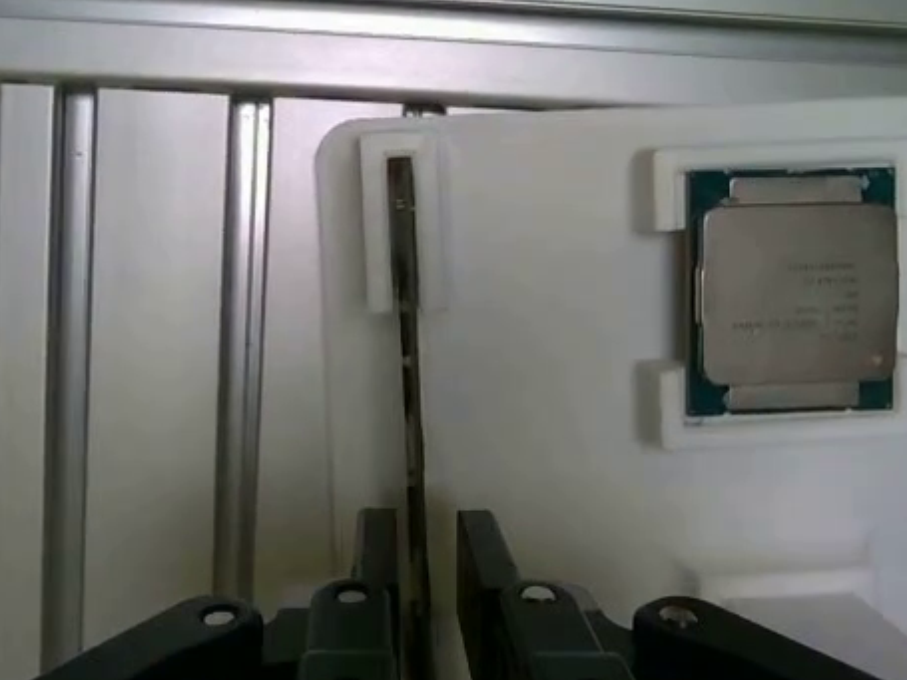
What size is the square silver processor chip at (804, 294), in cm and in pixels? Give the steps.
True span ≈ 4.1 cm
Opposite edges: (700, 294), (898, 294)
Span in pixels = 898 − 700 = 198 px
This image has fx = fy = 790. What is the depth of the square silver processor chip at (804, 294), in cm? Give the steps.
Distance = focal length × true span ÷ span in pixels = 790 × 4.1 ÷ 198 = 16.4 cm
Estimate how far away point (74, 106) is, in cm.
17.8
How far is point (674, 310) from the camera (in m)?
0.17
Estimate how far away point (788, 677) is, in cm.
8.4
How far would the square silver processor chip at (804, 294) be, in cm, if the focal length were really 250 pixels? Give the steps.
Distance = focal length × true span ÷ span in pixels = 250 × 4.1 ÷ 198 = 5.2 cm
